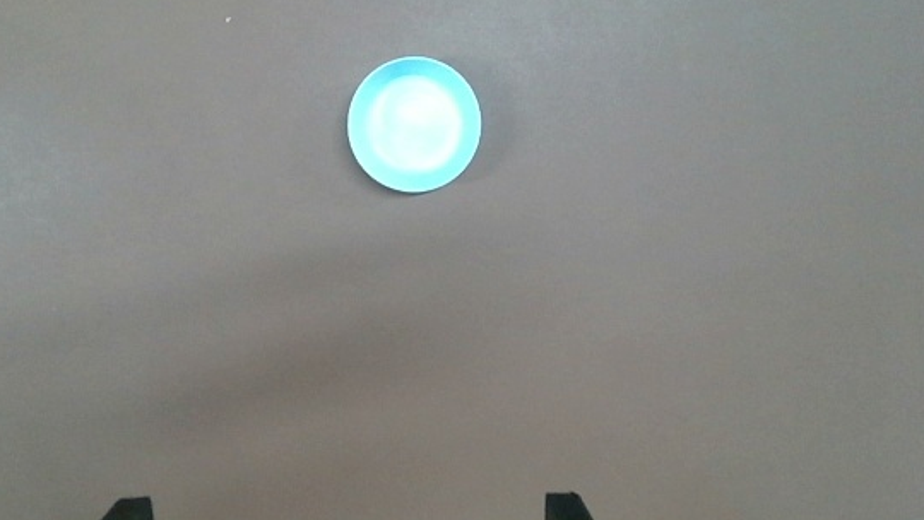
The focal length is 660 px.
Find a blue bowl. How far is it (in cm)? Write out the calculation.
Location: (414, 125)
Endpoints: (414, 57), (414, 192)
Size in the image = 192 - 57 = 135 px
True size: about 12.3 cm
Distance from the camera = focal length * true size / size in the image = 660 * 12.3 / 135 = 60.1 cm
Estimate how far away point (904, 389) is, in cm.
66.6
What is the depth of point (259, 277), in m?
0.671
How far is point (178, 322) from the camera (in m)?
0.685
